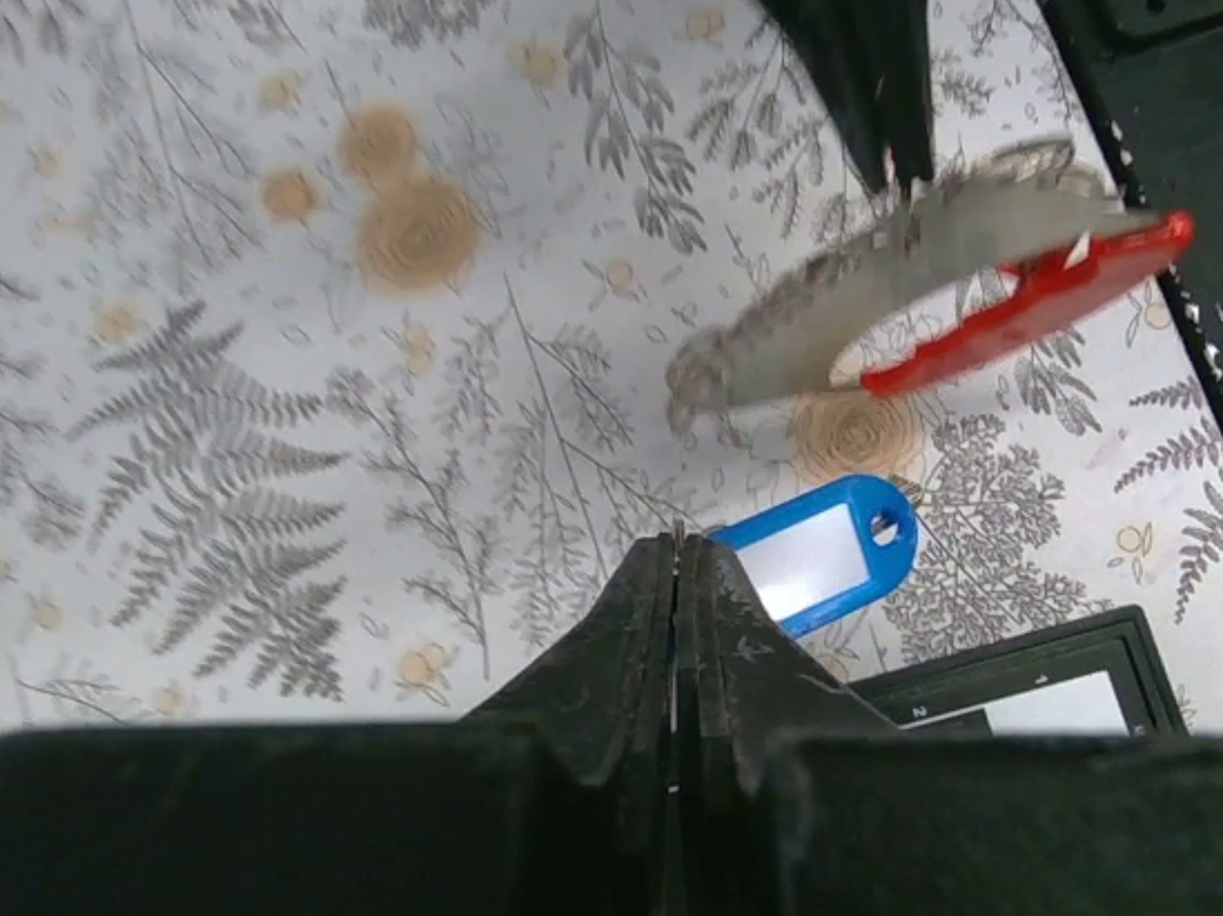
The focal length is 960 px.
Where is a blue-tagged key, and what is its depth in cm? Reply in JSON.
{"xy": [827, 549], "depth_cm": 15.9}
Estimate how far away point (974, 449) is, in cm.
30.7
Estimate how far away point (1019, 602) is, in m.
0.296
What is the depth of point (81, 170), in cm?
37.3
